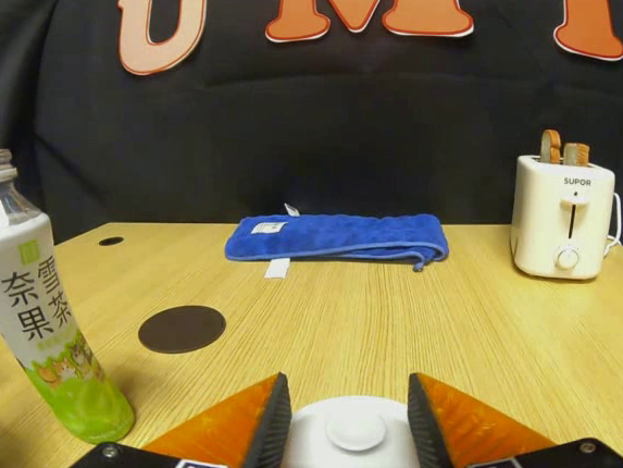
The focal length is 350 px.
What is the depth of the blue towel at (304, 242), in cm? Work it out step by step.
Physical span ~ 38.5 cm
Endpoints: (226, 242), (446, 242)
Span in the image = 446 - 226 = 220 px
Depth = focal length * physical span / span in the image = 350 * 38.5 / 220 = 61.2 cm
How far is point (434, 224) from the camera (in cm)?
66.1
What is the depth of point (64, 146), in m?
0.73
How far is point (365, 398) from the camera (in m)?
0.17
